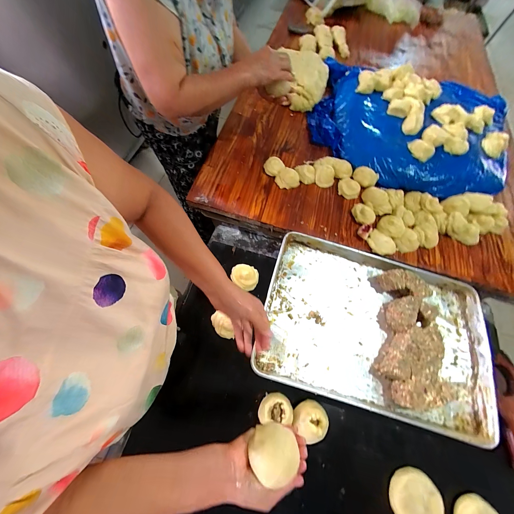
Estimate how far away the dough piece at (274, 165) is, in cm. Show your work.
Edge pixels: (265, 173), (280, 159)
Real size ~ 7.2 cm
Size in the image = sqrt((280 - 265)**2 + (173 - 159)**2) = 21 px
Focal length ~ 220 px
Distance from the camera = focal length * real size / size in the image = 220 * 7.2 / 21 = 75.4 cm
